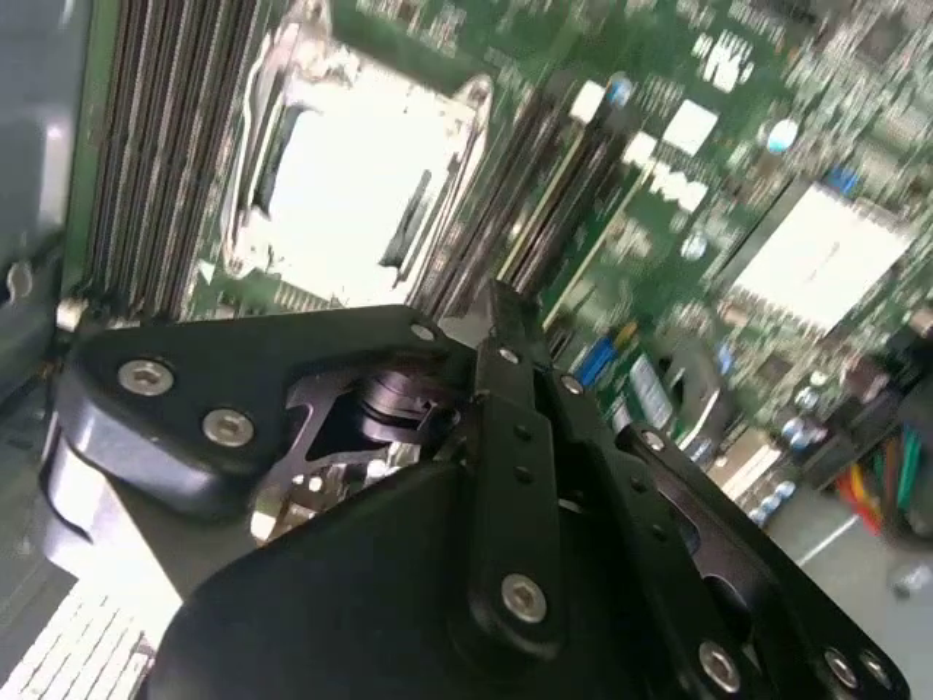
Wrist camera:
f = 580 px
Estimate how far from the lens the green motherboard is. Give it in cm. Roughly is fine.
20 cm
